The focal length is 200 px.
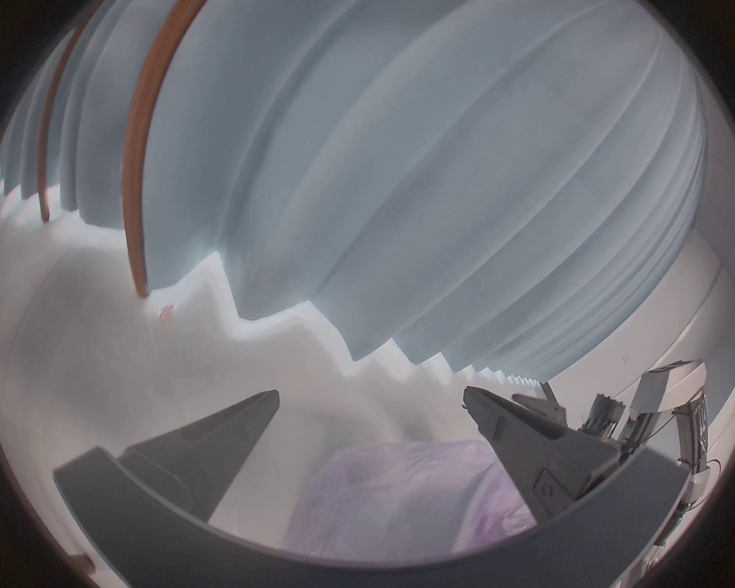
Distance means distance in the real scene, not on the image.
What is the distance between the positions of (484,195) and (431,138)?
0.322 ft

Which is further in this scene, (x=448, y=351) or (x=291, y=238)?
(x=448, y=351)

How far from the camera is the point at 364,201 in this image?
0.24 meters

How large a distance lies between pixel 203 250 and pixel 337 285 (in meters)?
0.25

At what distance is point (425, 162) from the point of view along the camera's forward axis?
0.765 ft

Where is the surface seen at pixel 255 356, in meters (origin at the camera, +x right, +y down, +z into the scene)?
(-0.178, 0.099, 0.284)

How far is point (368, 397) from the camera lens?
1.214 ft

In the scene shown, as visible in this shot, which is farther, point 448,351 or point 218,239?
point 448,351

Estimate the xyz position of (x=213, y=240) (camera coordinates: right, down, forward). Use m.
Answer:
(-0.269, -0.093, 0.287)

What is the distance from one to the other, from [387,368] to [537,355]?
3.025ft

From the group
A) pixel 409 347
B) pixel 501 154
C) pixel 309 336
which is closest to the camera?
pixel 501 154

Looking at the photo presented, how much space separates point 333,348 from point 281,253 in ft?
0.79

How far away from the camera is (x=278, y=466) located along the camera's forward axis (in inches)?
7.89

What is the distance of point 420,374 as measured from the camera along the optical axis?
1.700ft

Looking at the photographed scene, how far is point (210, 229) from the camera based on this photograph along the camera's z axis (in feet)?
0.86

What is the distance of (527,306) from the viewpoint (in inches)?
16.95

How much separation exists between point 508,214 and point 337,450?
1.356 feet

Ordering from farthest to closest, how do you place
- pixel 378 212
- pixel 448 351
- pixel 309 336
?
pixel 448 351, pixel 309 336, pixel 378 212

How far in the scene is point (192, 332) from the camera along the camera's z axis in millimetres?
236

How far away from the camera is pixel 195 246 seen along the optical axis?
0.25m

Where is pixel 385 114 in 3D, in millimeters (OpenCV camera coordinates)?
(16, -158, 136)

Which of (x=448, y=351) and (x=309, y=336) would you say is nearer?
(x=309, y=336)

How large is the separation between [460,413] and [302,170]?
68.1 cm
